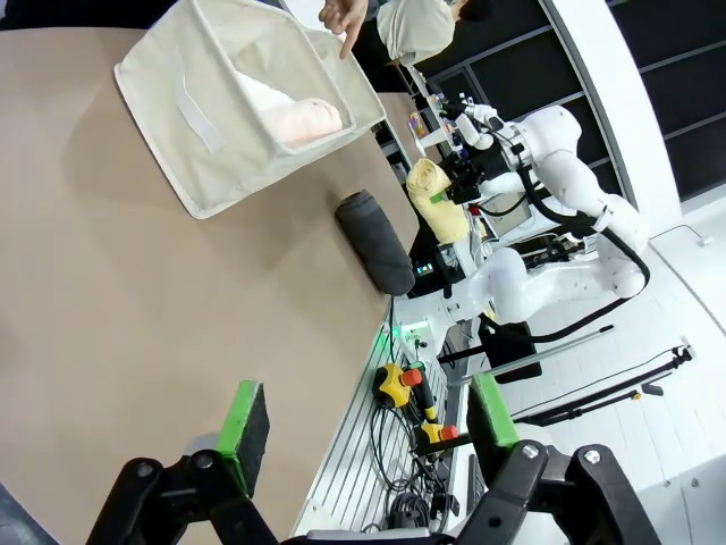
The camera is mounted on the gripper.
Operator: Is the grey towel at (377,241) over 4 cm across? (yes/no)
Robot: yes
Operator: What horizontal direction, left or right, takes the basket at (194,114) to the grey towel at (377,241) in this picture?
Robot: right
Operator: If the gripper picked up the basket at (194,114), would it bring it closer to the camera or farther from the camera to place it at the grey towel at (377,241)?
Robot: farther
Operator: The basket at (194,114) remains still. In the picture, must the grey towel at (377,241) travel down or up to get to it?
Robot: up
